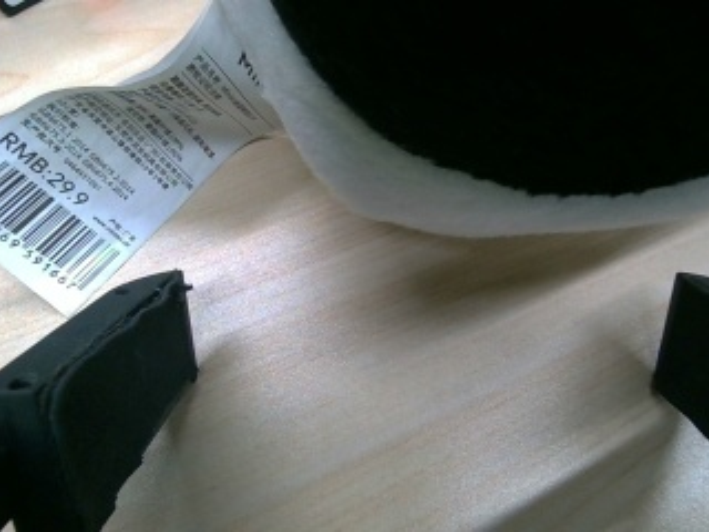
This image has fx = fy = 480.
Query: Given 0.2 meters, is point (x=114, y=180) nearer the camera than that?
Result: Yep
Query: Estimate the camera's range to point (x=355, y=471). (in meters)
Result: About 0.089 meters
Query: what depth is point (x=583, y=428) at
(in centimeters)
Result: About 9.0 centimeters
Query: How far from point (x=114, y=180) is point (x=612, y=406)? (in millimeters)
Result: About 115 millimeters
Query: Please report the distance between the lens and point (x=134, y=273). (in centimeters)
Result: About 11.0 centimeters
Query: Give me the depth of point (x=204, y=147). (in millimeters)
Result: About 119 millimeters
